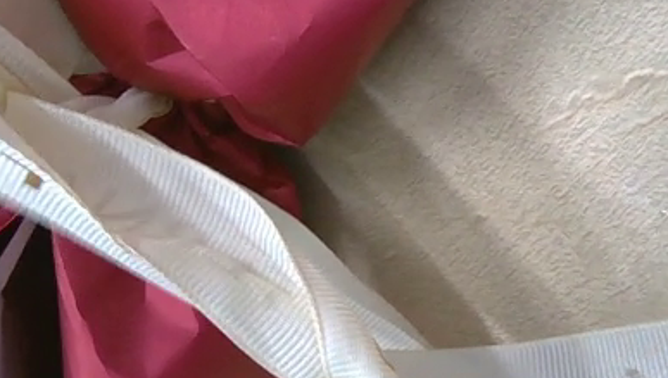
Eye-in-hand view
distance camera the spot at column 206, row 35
About 5 inches from the camera.
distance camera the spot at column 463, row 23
About 5 inches from the camera.
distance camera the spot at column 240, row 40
About 5 inches from the camera.
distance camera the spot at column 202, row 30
About 5 inches from the camera.
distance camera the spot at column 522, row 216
About 5 inches from the camera.
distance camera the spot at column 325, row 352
About 5 inches from the camera.
